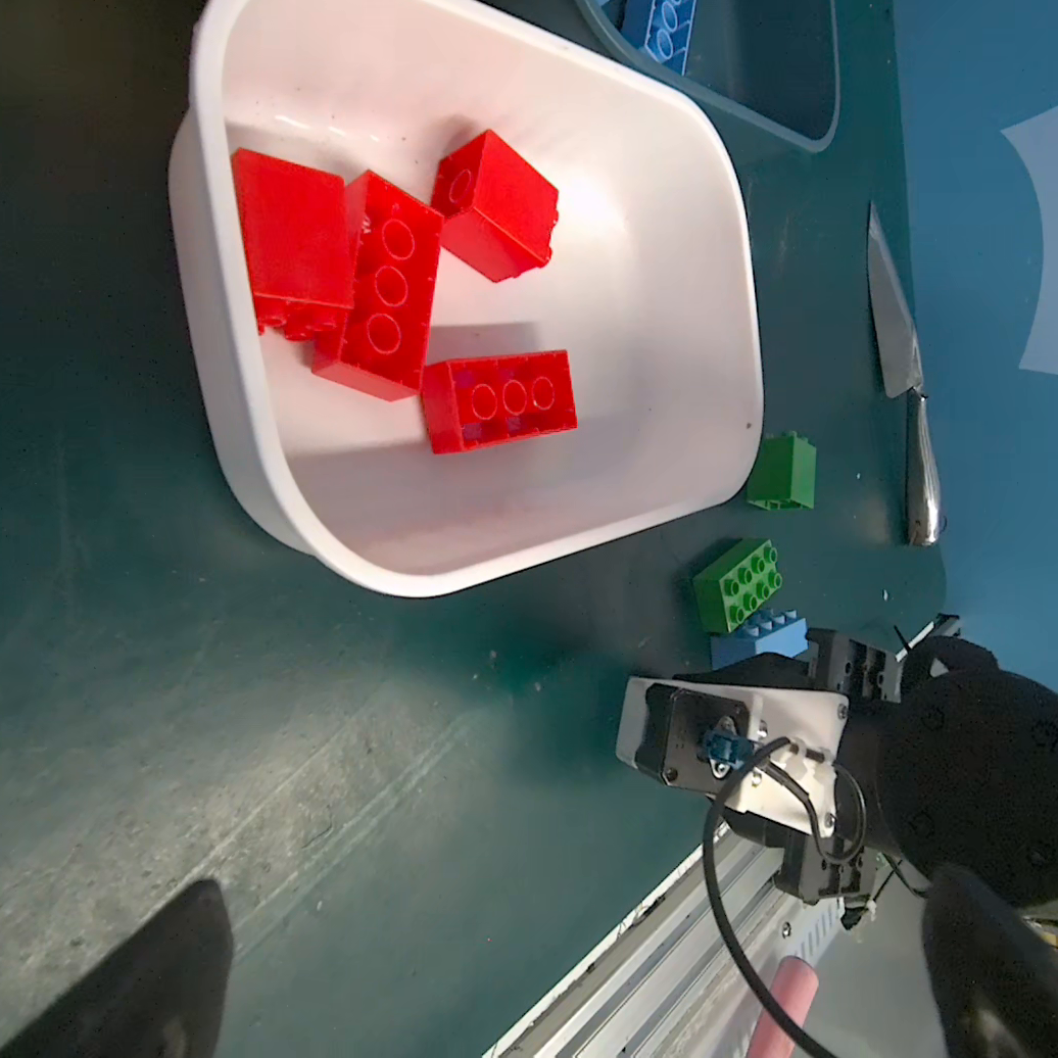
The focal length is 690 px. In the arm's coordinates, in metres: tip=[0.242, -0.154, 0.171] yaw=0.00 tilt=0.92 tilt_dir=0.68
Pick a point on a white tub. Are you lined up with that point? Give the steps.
White tub: at (355, 68)
Going straight down, the gripper lands at: (183, 712)
Offset right in the picture: about 0.034 m
Offset up in the picture: about 0.186 m
Picture right, in the arm's axes = (cos(yaw), sin(yaw)) = (cos(0.00), sin(0.00)) = (1.000, 0.000)
Picture up, in the arm's axes = (-sin(yaw), cos(yaw)) = (0.000, 1.000)
Move = offset right * picture right + offset up * picture up = 0.034 * (1.000, 0.000) + 0.186 * (0.000, 1.000) = (0.034, 0.186) m
Target = tip + move = (0.242, -0.154) + (0.034, 0.186) = (0.276, 0.032) m
Distance to move = sqrt(0.034^2 + 0.186^2) = 0.189 m
Lined up (within 0.02 m)? 0.189 >= 0.02, so no
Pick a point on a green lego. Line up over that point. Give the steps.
Green lego: at (736, 583)
Going straight down, the gripper lands at: (183, 712)
Offset right in the picture: about 0.285 m
Offset up in the picture: about 0.025 m
Picture right, in the arm's axes = (cos(yaw), sin(yaw)) = (cos(0.00), sin(0.00)) = (1.000, 0.000)
Picture up, in the arm's axes = (-sin(yaw), cos(yaw)) = (0.000, 1.000)
Move = offset right * picture right + offset up * picture up = 0.285 * (1.000, 0.000) + 0.025 * (0.000, 1.000) = (0.285, 0.025) m
Target = tip + move = (0.242, -0.154) + (0.285, 0.025) = (0.527, -0.129) m
Distance to move = sqrt(0.285^2 + 0.025^2) = 0.286 m
Lined up before moving (within 0.02 m)? 0.286 >= 0.02, so no
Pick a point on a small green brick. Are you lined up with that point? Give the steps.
Small green brick: at (784, 464)
Going straight down, the gripper lands at: (183, 712)
Offset right in the picture: about 0.331 m
Offset up in the picture: about 0.093 m
Picture right, in the arm's axes = (cos(yaw), sin(yaw)) = (cos(0.00), sin(0.00)) = (1.000, 0.000)
Picture up, in the arm's axes = (-sin(yaw), cos(yaw)) = (0.000, 1.000)
Move = offset right * picture right + offset up * picture up = 0.331 * (1.000, 0.000) + 0.093 * (0.000, 1.000) = (0.331, 0.093) m
Target = tip + move = (0.242, -0.154) + (0.331, 0.093) = (0.573, -0.061) m
Distance to move = sqrt(0.331^2 + 0.093^2) = 0.344 m
Lined up (within 0.02 m)? 0.344 >= 0.02, so no
